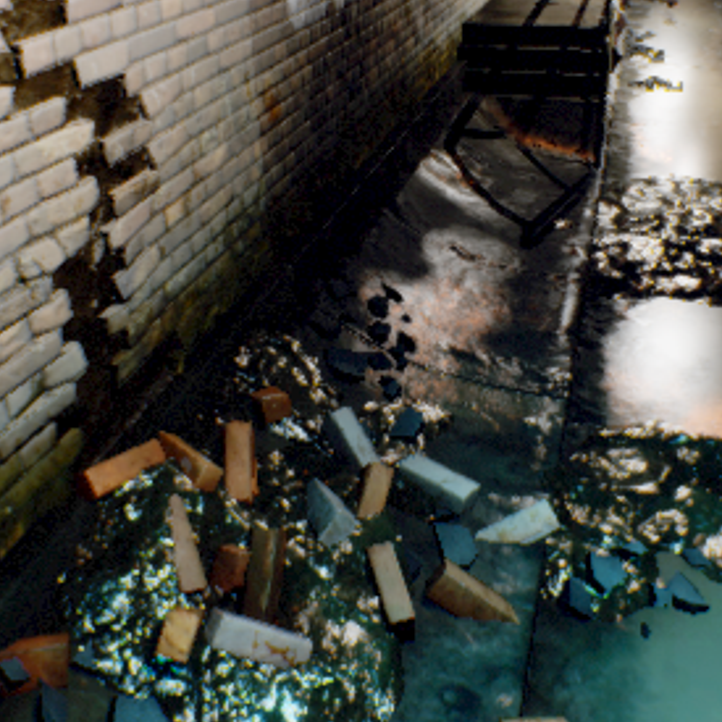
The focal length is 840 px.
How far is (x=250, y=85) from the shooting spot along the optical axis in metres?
3.61

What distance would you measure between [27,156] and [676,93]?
8.25 metres

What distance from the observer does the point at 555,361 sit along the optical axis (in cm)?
433

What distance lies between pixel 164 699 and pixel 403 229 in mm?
3196

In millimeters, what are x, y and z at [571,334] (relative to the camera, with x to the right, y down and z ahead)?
(1157, -166, 4540)

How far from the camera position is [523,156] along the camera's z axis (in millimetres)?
6778

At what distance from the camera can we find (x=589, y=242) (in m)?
5.49

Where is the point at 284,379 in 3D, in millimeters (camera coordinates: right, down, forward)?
(-310, 52, 3647)

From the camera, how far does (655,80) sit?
9186 mm

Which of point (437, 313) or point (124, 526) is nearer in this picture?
point (124, 526)

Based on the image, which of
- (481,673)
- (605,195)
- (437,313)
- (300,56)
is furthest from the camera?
(605,195)

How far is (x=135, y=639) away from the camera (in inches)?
105

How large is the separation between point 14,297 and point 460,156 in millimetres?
4543

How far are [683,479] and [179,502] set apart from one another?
2.14 metres

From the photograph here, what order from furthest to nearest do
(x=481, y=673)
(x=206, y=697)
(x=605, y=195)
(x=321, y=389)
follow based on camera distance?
1. (x=605, y=195)
2. (x=321, y=389)
3. (x=481, y=673)
4. (x=206, y=697)

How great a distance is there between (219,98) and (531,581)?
87.7 inches

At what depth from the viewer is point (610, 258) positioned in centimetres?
526

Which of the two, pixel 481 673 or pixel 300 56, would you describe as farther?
pixel 300 56

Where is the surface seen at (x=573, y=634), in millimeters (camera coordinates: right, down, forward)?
(770, 944, 3123)

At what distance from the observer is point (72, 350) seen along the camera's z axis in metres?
2.68

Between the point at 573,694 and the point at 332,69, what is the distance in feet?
10.7

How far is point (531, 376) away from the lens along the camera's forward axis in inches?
166

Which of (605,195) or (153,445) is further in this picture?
(605,195)
